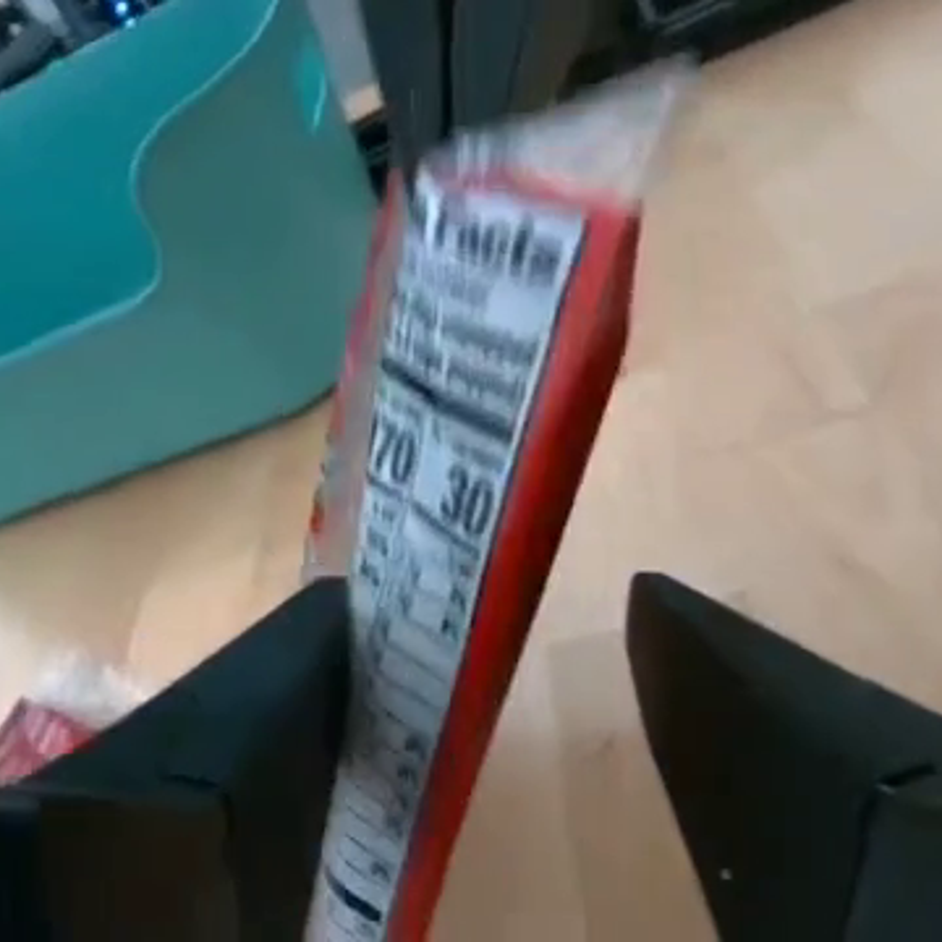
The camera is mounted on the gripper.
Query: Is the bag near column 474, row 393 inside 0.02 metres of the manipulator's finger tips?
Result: No
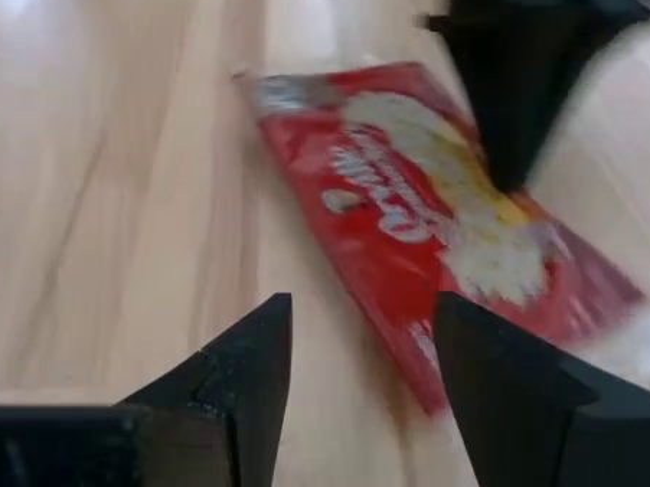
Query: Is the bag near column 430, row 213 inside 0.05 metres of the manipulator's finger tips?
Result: No
